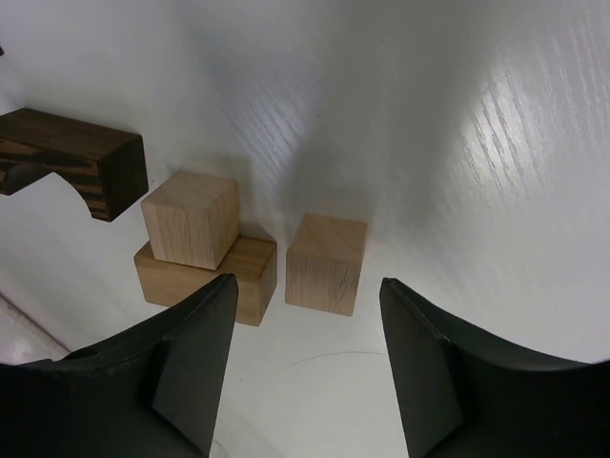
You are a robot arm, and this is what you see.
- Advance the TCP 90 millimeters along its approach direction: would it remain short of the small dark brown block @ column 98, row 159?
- no
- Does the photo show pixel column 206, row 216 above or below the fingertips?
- Pixel column 206, row 216 appears above the fingertips in the photo.
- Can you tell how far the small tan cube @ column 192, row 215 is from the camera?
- Estimated at 147 millimeters.
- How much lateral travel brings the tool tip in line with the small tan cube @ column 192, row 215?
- That's 44 millimeters left.
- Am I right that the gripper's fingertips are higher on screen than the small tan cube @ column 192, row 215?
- No.
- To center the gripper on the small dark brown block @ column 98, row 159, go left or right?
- Left!
